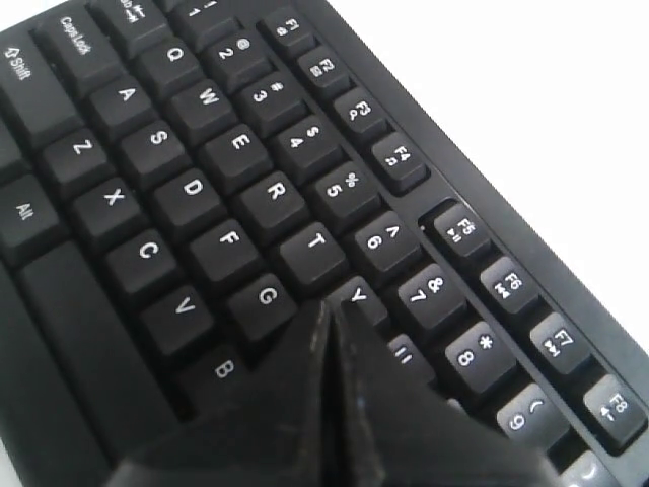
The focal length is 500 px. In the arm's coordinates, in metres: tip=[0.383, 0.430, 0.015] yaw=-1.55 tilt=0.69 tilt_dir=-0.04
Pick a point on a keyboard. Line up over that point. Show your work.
Keyboard: at (217, 164)
Going straight down, the gripper lands at: (328, 364)
Gap right in the picture ≈ -0.032 m
Gap up in the picture ≈ 0.055 m
Picture right, in the arm's axes = (cos(yaw), sin(yaw)) = (cos(-1.55), sin(-1.55)) = (0.021, -1.000)
Picture up, in the arm's axes = (-sin(yaw), cos(yaw)) = (1.000, 0.021)
Move = gap right * picture right + gap up * picture up = -0.032 * (0.021, -1.000) + 0.055 * (1.000, 0.021) = (0.054, 0.033) m
New position = tip + move = (0.383, 0.430) + (0.054, 0.033) = (0.437, 0.463) m
Distance to move = sqrt(0.054^2 + 0.033^2) = 0.063 m
Lined up before moving (within 0.02 m)? 0.063 >= 0.02, so no
